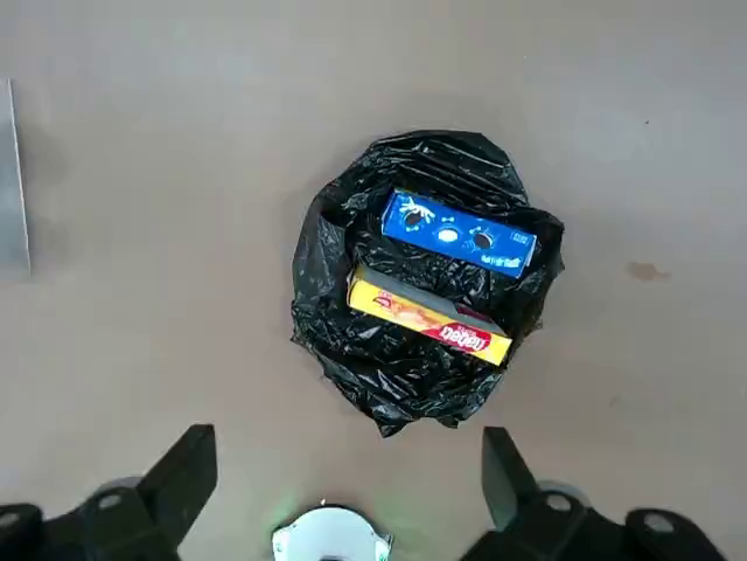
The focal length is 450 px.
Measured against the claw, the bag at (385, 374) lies right.
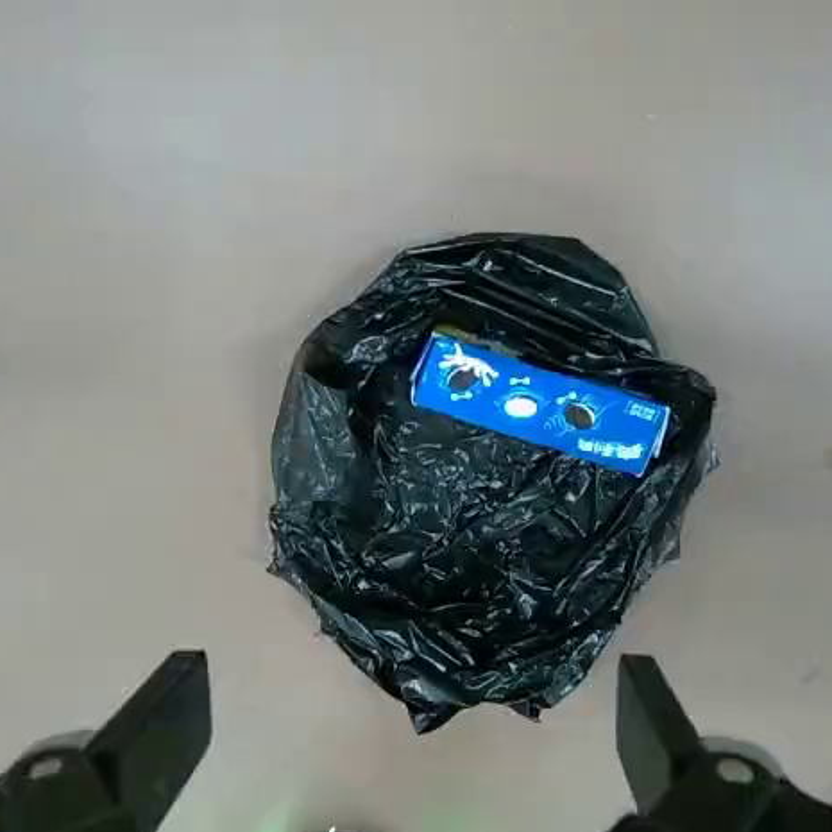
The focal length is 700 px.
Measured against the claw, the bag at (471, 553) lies right.
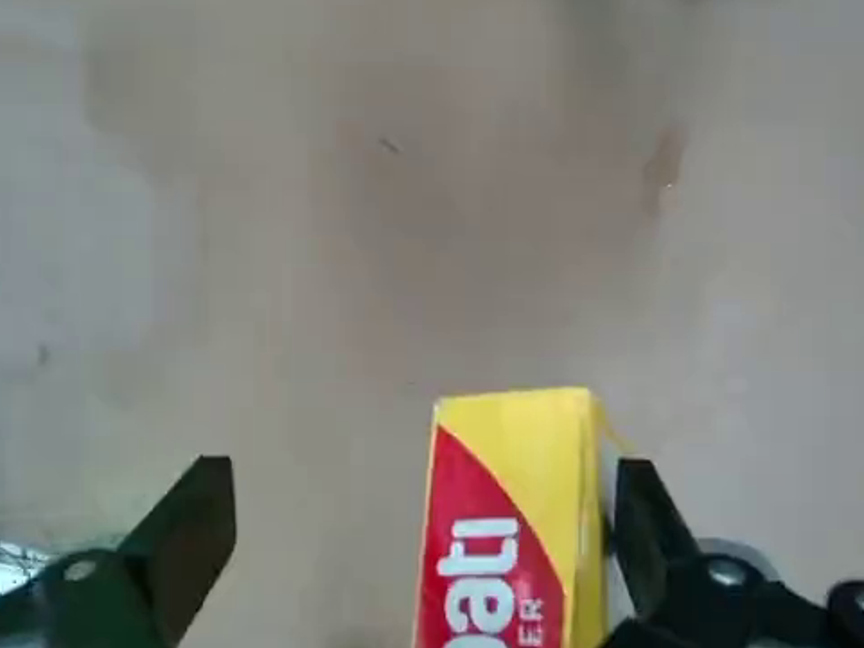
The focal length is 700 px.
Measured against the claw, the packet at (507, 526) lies right.
